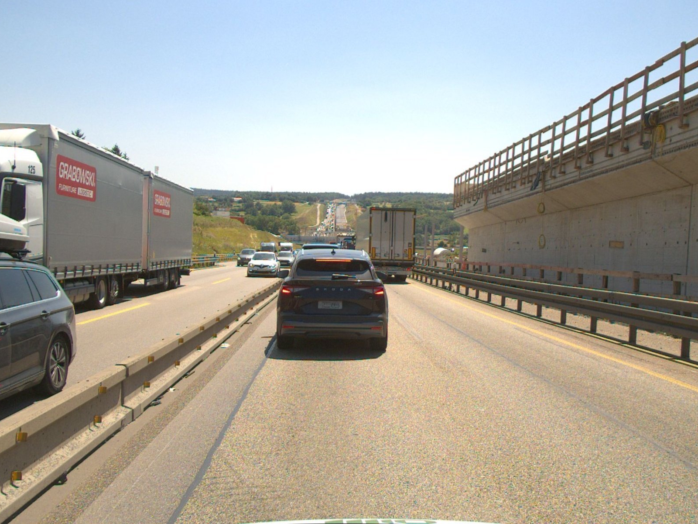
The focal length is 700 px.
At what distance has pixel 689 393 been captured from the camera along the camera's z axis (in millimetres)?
8266

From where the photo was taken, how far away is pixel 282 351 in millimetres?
11273

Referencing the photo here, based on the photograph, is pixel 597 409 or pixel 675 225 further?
pixel 675 225

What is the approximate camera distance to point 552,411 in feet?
23.3

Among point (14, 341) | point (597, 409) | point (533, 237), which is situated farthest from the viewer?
point (533, 237)

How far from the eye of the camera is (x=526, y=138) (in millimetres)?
30753

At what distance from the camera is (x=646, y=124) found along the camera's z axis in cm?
1885

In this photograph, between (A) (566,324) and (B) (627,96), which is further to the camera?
(B) (627,96)

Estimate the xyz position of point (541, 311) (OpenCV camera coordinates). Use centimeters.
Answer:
(568, 138, 2083)

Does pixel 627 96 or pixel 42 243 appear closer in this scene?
pixel 42 243

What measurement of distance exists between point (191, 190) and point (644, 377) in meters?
24.5

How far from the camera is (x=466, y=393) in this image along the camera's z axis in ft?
26.0

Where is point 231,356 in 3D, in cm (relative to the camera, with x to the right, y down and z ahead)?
(-177, 136, 1059)

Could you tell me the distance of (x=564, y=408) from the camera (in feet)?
23.9

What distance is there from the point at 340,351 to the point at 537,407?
440 cm

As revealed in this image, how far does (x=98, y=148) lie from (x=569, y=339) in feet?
40.4

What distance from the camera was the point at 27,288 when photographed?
289 inches

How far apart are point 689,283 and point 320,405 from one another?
1503 cm

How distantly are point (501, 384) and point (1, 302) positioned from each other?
18.4 feet

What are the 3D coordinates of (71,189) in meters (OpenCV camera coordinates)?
(-6.42, -1.60, 16.22)

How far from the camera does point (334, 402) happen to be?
735 centimetres

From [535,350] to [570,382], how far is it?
305cm

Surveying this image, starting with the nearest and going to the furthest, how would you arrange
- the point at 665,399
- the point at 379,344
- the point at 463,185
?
the point at 665,399 < the point at 379,344 < the point at 463,185
